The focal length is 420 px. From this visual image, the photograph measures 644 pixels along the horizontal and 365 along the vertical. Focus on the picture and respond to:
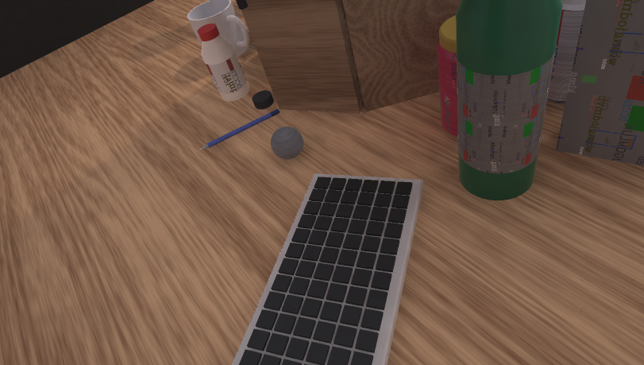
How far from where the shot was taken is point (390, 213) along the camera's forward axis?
1.411 feet

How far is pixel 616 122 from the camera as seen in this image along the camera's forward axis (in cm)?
39.8

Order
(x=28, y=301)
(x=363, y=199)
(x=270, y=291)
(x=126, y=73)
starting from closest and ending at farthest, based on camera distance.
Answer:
(x=270, y=291) → (x=363, y=199) → (x=28, y=301) → (x=126, y=73)

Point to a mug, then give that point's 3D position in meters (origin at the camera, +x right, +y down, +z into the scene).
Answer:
(222,22), at (-0.178, -0.287, 0.753)

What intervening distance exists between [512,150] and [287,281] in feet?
0.798

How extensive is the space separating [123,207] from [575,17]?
585mm

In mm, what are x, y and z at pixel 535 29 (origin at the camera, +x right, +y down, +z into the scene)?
(153, -109, 299)

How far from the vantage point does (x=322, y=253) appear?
0.416 metres

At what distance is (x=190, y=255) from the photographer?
48.0cm

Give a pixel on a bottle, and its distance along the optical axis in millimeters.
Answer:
(222, 64), 647 millimeters

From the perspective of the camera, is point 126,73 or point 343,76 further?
point 126,73

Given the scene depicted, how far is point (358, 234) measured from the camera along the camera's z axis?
0.425 metres

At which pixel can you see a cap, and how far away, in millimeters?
(263, 99), 647 millimeters

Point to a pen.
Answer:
(241,129)

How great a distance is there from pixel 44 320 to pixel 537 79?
1.810 ft

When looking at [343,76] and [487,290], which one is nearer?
[487,290]

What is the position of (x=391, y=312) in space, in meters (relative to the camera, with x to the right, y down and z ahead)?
(0.060, 0.112, 0.359)

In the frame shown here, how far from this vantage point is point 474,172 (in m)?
0.418

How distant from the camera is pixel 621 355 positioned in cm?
30.8

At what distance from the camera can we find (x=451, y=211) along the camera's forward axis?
435 mm

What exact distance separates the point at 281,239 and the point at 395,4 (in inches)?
11.85
